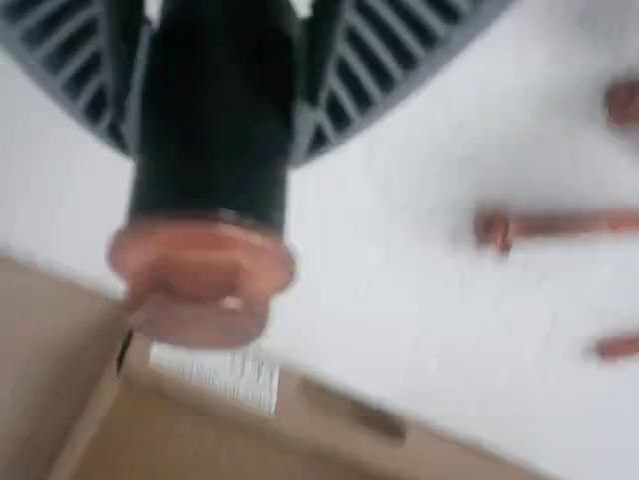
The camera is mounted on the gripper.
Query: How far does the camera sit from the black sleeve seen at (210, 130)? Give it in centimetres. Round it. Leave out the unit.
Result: 10
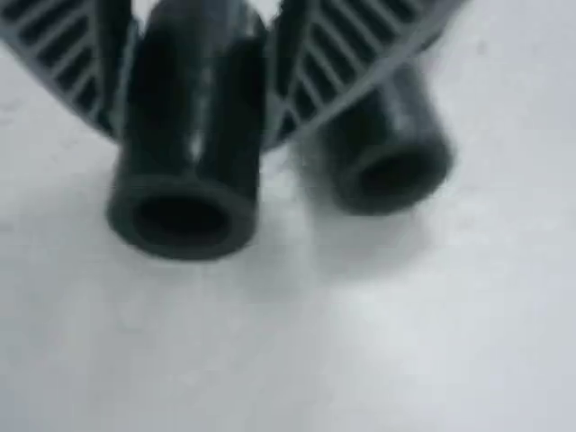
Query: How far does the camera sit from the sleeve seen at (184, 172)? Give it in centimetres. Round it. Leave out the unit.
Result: 8
